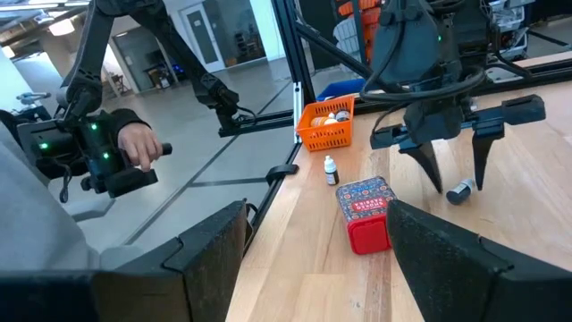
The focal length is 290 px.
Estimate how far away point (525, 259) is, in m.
0.06
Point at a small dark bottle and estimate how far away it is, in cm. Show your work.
Location: (332, 178)
Edge pixels: (329, 155), (333, 184)
Size in pixels = √((333 - 329)² + (184 - 155)²) = 29 px
Physical size ≈ 4.8 cm
Distance from the camera = focal length · physical size / size in pixels = 290 · 4.8 / 29 = 48.0 cm
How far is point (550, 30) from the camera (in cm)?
326.2
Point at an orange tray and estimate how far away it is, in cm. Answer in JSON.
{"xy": [326, 137], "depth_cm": 56.6}
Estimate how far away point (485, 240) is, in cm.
7.2
